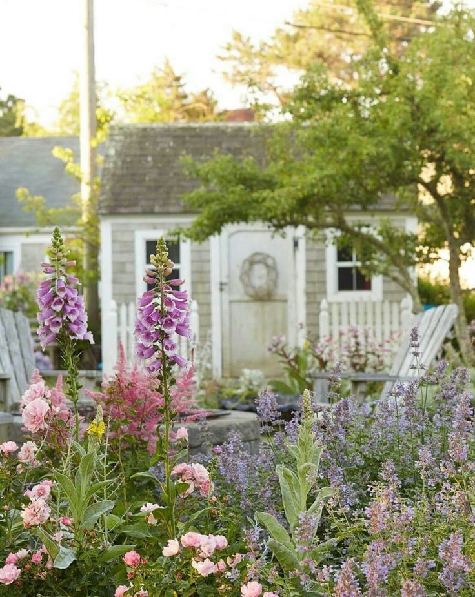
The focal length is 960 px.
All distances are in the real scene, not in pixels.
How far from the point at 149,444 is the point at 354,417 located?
36.3 inches

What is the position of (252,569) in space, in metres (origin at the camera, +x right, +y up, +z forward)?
(0.04, -0.71, 2.52)

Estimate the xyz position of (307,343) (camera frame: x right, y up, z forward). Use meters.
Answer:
(0.85, -0.54, 11.59)

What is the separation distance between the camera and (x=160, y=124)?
50.5 ft

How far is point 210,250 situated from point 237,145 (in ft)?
6.02

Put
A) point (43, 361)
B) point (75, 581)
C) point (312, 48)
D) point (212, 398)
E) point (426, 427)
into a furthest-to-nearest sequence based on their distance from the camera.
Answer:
point (312, 48) > point (43, 361) > point (212, 398) > point (426, 427) > point (75, 581)

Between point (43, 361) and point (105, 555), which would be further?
point (43, 361)

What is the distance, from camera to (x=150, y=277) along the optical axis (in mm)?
2922

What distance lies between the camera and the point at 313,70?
10.3 metres

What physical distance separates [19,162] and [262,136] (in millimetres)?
12362

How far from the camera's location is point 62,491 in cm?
339

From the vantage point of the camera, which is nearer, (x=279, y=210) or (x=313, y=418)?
(x=313, y=418)

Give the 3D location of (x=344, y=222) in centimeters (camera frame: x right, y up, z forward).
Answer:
(124, 87, 1109)

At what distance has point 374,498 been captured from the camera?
2814 mm

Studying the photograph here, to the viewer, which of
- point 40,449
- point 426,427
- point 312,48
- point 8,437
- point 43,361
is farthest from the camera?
point 312,48

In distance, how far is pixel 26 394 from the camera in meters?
3.53

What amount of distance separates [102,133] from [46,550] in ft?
45.7

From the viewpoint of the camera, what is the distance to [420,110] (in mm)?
9852

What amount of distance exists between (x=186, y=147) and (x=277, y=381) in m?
5.73

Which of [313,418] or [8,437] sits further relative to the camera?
[8,437]

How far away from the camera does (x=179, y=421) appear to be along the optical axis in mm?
4004

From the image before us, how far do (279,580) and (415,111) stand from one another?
791 cm

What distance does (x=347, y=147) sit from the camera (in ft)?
31.4
